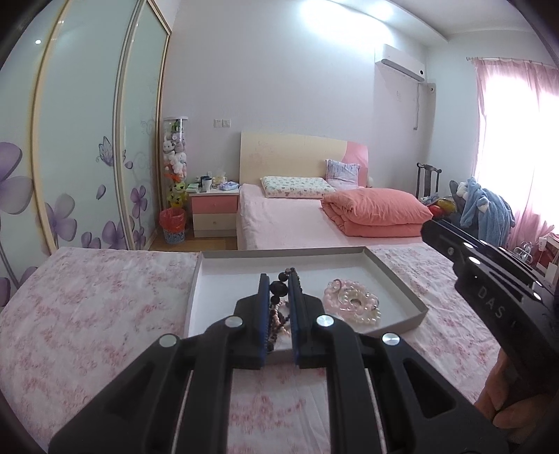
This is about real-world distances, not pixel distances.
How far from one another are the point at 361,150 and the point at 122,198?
2426 mm

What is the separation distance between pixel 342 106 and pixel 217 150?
1485mm

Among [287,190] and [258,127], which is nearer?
[287,190]

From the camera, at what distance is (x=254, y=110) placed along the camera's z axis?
195.2 cm

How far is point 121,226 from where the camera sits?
4.058ft

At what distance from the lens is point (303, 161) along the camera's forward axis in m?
2.19

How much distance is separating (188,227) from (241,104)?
53.82 inches

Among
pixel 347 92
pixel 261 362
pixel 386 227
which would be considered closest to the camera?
pixel 261 362

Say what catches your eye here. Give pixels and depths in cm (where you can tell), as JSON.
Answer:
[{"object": "pink bed", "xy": [280, 224], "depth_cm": 135.8}, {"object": "dark bead chain", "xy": [282, 278]}, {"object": "shallow grey tray", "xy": [395, 276], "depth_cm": 32.2}, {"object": "wardrobe", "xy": [87, 140]}]

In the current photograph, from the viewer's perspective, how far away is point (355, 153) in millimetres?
2272

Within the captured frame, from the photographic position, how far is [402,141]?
2.40m

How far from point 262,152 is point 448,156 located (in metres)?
2.42

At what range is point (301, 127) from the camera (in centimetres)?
212.0

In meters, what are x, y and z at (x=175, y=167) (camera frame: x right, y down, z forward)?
(-0.978, -0.568, 1.812)

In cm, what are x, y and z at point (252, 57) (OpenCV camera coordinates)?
(-27.5, -177.0, 170.1)

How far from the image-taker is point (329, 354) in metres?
0.07

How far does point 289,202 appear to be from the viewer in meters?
1.73

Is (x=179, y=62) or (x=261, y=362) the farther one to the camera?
(x=179, y=62)
